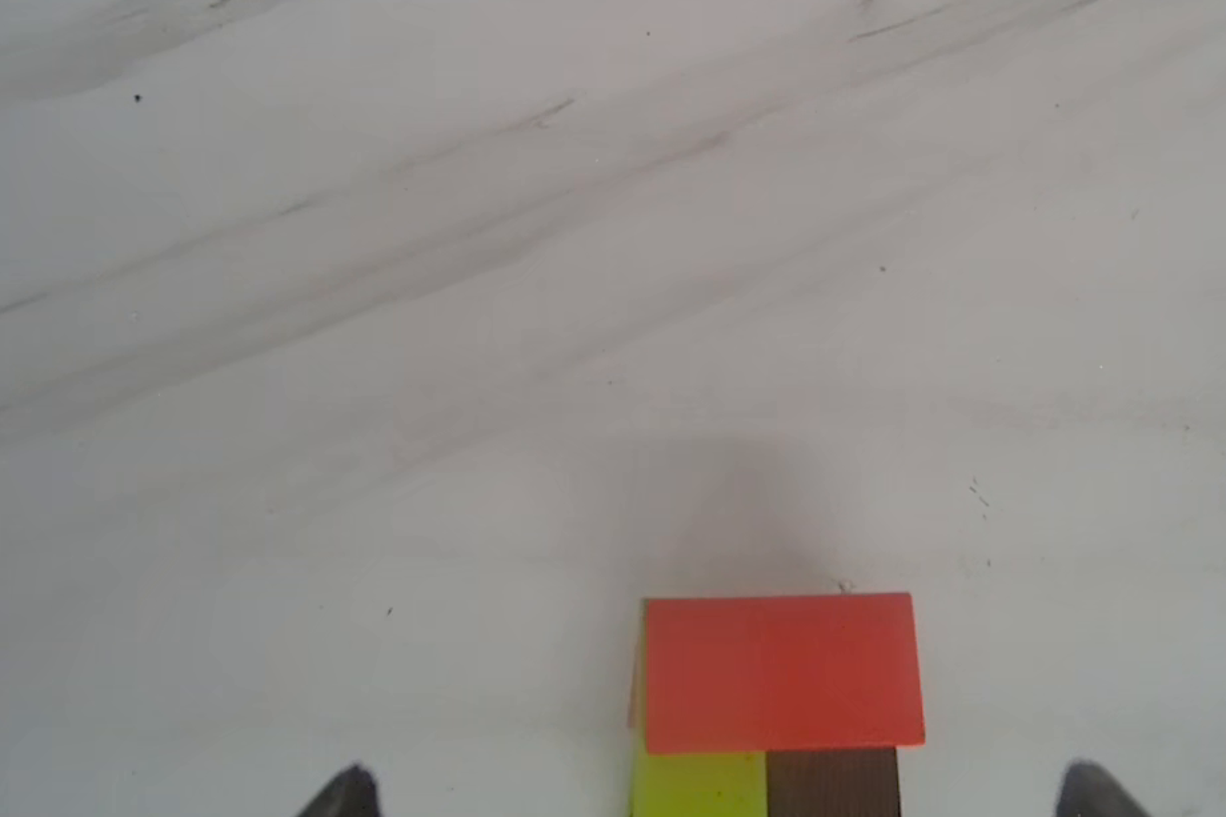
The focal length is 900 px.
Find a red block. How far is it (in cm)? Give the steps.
Position in the image: (800, 669)
Edges: (643, 677), (917, 670)
Apparent size = sqrt((917 - 643)^2 + (677 - 670)^2) = 274 px
Real size: about 5.9 cm
Depth = focal length * real size / apparent size = 900 * 5.9 / 274 = 19.4 cm
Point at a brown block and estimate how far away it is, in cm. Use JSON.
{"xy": [836, 791], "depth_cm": 20.0}
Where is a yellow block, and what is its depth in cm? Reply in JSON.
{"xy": [694, 796], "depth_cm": 19.9}
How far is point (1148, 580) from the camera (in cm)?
26.3
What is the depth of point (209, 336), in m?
0.286
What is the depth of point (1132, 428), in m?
0.281
